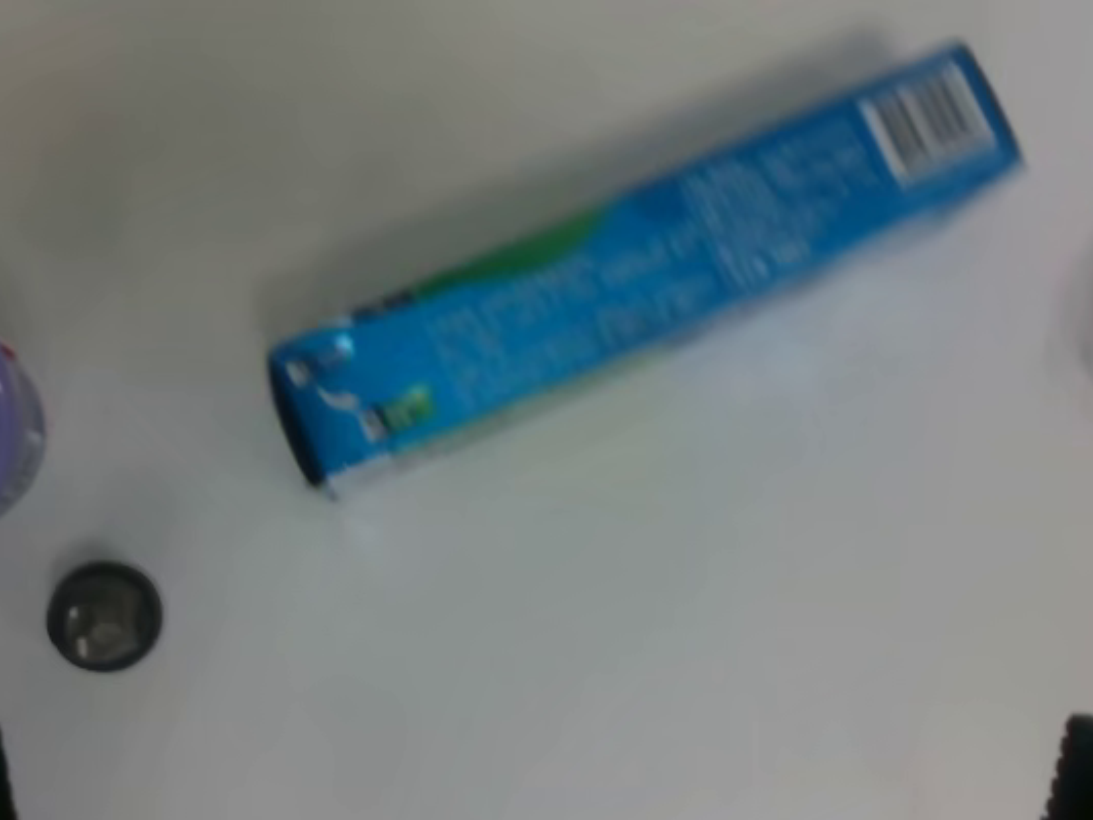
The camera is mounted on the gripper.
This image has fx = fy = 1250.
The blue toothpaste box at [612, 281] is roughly 4.4 centimetres across.
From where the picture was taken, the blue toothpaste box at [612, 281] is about 36.7 centimetres away.
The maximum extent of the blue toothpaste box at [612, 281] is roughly 23.2 centimetres.
